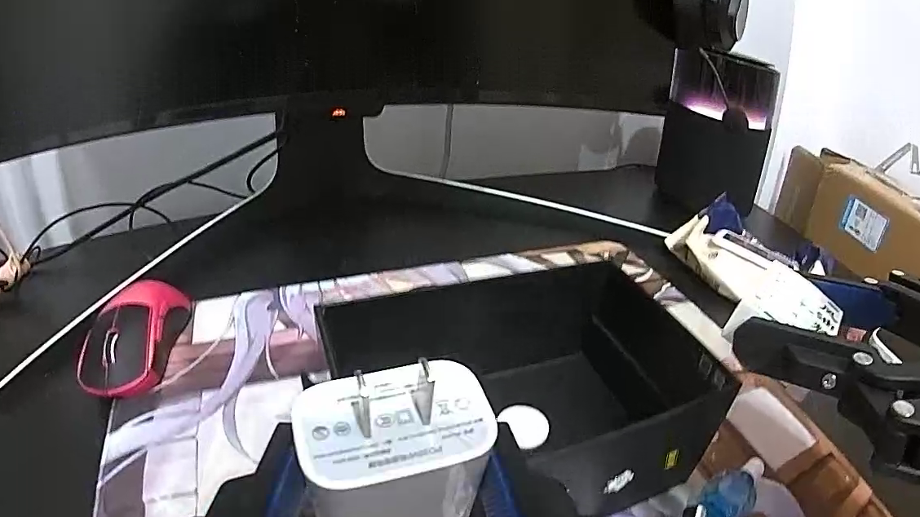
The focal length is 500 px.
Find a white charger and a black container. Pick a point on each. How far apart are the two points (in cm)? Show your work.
White charger: at (394, 449), depth ≈ 9.7 cm
Black container: at (634, 398), depth ≈ 26.1 cm
Difference across the image ≈ 14.0 cm
Depth difference = 26.1 − 9.7 = 16.4 cm
Straight-line distance = √(difference across the image² + depth difference²) = √(14.0² + 16.4²) = 21.6 cm
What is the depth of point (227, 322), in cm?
34.7
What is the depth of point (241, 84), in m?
0.29
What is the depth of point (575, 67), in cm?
34.8
